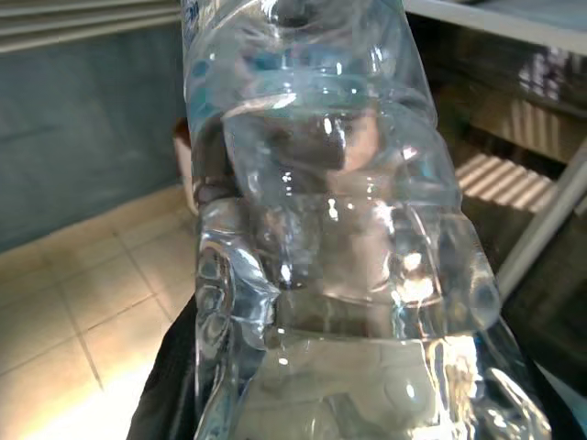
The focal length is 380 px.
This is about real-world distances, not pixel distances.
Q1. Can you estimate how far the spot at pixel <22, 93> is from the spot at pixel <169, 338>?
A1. 97.2 cm

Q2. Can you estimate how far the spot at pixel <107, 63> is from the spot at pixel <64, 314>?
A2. 62.4 cm

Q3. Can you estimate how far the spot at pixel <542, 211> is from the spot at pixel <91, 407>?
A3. 98.2 cm

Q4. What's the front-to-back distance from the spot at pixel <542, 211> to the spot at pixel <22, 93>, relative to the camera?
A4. 13.3 cm

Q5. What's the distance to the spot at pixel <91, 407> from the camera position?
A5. 78.3 cm

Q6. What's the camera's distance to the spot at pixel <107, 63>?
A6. 87.1 cm

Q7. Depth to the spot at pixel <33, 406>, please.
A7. 78.1 cm

